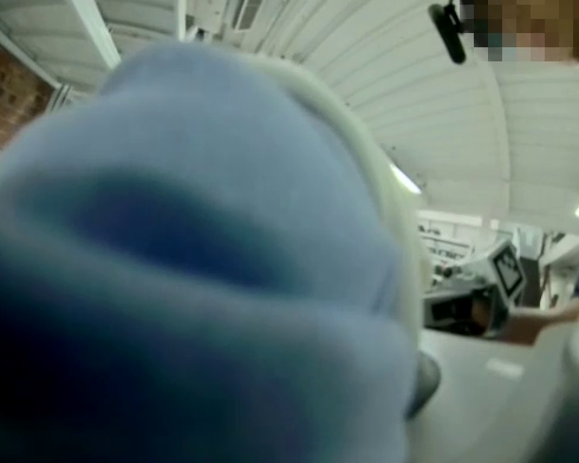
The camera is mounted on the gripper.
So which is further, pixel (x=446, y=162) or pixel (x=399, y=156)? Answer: pixel (x=399, y=156)
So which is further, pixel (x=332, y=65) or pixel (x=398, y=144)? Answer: pixel (x=398, y=144)
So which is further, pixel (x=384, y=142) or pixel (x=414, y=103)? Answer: pixel (x=384, y=142)
